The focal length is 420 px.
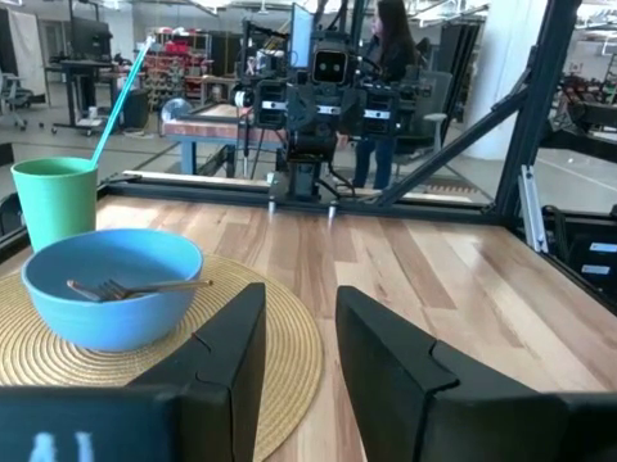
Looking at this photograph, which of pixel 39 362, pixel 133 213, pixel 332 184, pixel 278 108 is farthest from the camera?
pixel 332 184

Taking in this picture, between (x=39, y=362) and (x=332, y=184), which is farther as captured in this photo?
(x=332, y=184)

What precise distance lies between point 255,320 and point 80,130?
5.744 meters

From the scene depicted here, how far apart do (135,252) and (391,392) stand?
409 millimetres

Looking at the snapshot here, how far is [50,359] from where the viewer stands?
33.7cm

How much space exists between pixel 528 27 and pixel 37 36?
17.643ft

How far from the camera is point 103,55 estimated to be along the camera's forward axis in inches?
184.96

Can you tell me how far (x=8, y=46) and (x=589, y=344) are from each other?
5.860 meters

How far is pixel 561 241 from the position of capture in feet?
2.599

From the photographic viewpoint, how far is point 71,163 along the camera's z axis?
0.472 m

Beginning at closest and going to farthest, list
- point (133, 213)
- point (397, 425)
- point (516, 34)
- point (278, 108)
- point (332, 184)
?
point (397, 425) < point (278, 108) < point (133, 213) < point (332, 184) < point (516, 34)

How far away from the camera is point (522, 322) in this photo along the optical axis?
0.495 meters

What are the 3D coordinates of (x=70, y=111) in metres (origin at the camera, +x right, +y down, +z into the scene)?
(-2.912, -1.468, 4.815)

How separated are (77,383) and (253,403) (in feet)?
1.011

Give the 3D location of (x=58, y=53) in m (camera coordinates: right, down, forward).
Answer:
(-2.969, -2.117, 4.665)

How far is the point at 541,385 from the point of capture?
391 millimetres

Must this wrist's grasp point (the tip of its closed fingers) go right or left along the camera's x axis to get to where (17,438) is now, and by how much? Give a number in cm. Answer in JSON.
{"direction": "left", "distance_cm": 2.5}

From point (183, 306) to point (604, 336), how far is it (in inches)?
17.98

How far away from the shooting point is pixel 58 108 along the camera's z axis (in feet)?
16.765

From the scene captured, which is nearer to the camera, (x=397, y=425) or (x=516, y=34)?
(x=397, y=425)

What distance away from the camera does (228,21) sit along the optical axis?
4549 mm

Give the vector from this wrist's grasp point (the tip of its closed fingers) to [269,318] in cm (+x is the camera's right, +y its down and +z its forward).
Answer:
(-4.2, 7.3, 32.6)

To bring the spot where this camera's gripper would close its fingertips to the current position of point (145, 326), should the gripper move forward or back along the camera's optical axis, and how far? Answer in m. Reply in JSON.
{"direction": "forward", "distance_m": 0.216}

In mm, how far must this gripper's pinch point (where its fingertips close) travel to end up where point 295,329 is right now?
325

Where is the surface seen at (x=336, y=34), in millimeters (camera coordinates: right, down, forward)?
(37, -277, 591)

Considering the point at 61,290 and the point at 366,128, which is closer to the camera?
the point at 61,290

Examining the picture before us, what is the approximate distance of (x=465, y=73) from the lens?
184.66 inches
